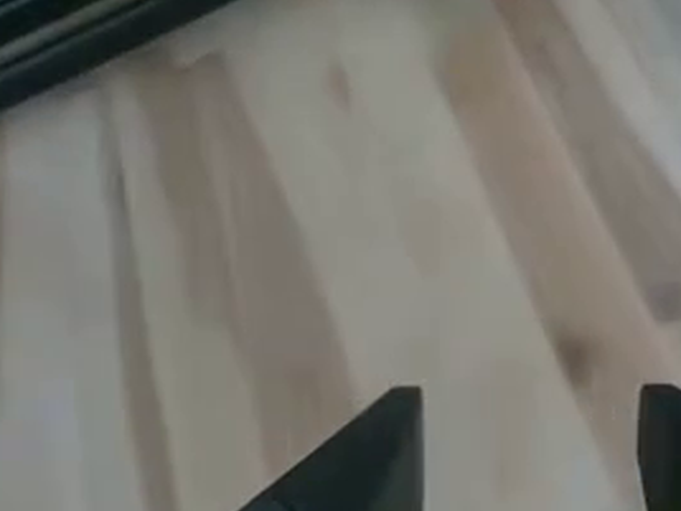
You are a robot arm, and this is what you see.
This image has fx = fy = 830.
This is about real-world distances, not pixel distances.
Measure the straight-line distance from the point at <278, 443> to the point at <252, 52>. Round it. Reply in plain English. Straight-line distance, the point at <278, 443> to the point at <252, 52>: 0.23 metres.
Say the depth of the point at <471, 186>. Round it. Use a full sentence. The point at <471, 186> sits 0.39 metres from the camera.
Checking: how far is the point at <585, 3> from the point at <501, 80>? Round it. Use a full sentence. The distance of the point at <585, 3> from the point at <501, 80> is about 0.06 metres.
Tell me the distance between the camera and the point at <278, 443>. Round it. Use a full sentence. Seen from the camera, the point at <278, 443> lies at a depth of 0.37 metres.
How far off is the point at <24, 146> from whoever took this picture? Round it. Use a full sentence. In this image, the depth of the point at <24, 146> is roughly 0.51 metres.
Is the point at <501, 80> farther from the camera than the point at <87, 29>, or is it the other way around? Use a full sentence. In terms of distance to the camera, between the point at <501, 80> and the point at <87, 29> the larger belongs to the point at <87, 29>.
